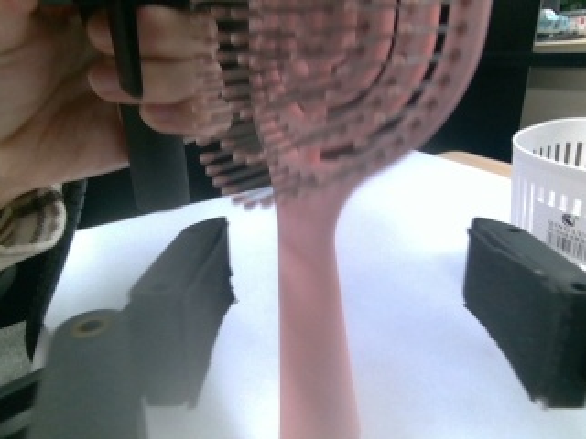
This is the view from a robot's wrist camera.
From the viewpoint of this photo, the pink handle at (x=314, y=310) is 4.7 inches away.
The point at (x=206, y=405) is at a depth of 9.0 inches.
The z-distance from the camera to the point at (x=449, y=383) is 8.5 inches.
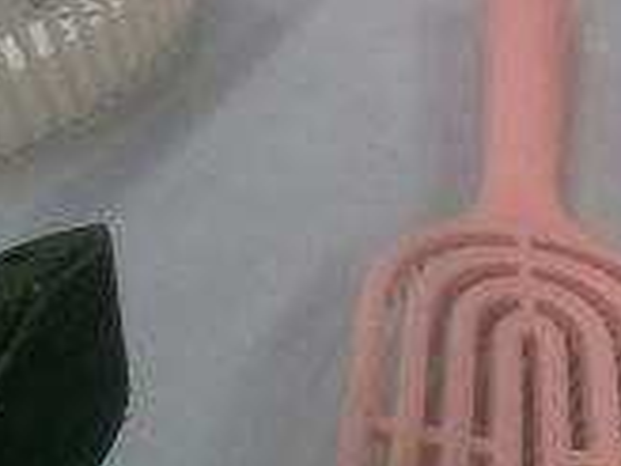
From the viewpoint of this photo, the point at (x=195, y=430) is 7.6 inches away.
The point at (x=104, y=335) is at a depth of 3.4 inches.
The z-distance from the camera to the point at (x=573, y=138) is 9.4 inches.
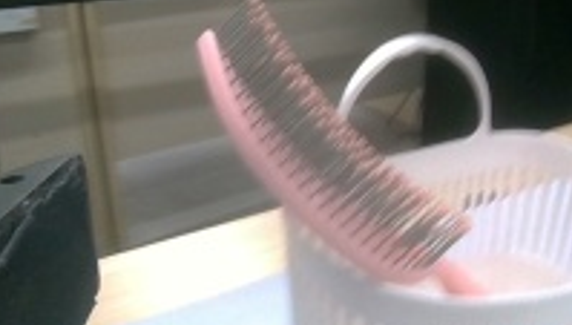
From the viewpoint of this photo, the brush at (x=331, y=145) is 7.9 inches away.
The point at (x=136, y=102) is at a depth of 58.3 inches.
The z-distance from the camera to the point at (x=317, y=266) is 8.9 inches.
